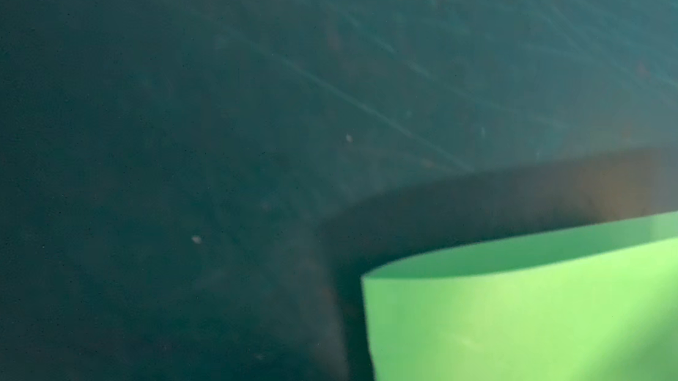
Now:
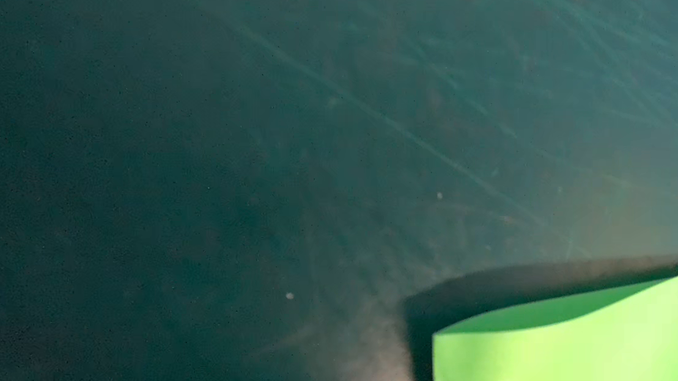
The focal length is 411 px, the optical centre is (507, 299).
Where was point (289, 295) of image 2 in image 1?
[195, 238]
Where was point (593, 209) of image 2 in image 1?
[523, 151]
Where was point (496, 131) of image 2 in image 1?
[407, 71]
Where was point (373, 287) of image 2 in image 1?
[285, 231]
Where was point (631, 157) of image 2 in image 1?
[563, 97]
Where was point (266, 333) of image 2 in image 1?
[176, 275]
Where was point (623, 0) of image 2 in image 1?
out of view
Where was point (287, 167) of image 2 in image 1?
[179, 110]
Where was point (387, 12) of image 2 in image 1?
out of view
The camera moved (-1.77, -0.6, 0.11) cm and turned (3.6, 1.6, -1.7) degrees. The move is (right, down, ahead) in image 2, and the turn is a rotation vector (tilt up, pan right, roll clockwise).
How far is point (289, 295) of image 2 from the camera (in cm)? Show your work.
Match in image 1: (195, 238)
Lens distortion: small
With the camera's turn undone = (195, 238) rotated by (-3.6, -1.6, 1.7) degrees = (181, 254)
Shift in x = 181 − 289 = -108 px
Pixels from centre = 181 − 507 = -326 px
Depth = (focal length × move right − pixels from centre × move ahead) / shift = (411 × (-1.77) − (-326) × 0.11) / (-108) = (-727.47 − (-35.86)) / (-108) = -691.61 / (-108) = 6.4 cm
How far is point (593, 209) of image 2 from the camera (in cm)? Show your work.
Match in image 1: (523, 151)
Lens distortion: small, but non-square pixels can throw off triangulation
Depth by eye ≈ 9.3 cm
